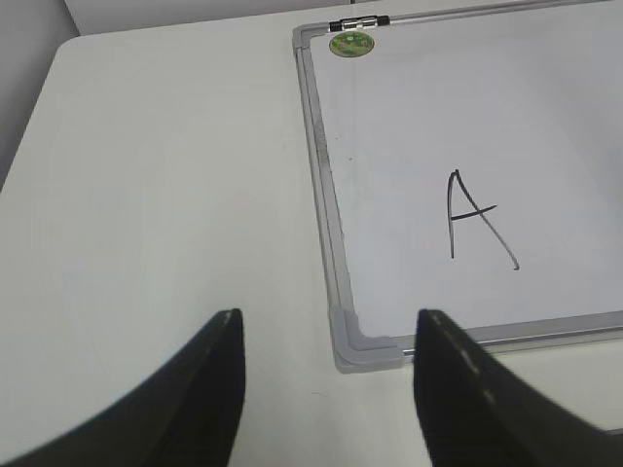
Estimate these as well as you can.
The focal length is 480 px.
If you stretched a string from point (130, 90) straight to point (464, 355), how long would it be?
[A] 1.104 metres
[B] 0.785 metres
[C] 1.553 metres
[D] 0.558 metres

D

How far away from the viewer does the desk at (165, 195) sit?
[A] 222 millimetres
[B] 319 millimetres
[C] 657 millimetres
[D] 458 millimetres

D

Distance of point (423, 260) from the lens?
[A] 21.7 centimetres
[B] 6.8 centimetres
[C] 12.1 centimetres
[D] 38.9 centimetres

D

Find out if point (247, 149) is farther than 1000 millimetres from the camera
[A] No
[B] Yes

A

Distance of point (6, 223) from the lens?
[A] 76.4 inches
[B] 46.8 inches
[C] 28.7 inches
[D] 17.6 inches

D

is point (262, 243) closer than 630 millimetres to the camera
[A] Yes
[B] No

A

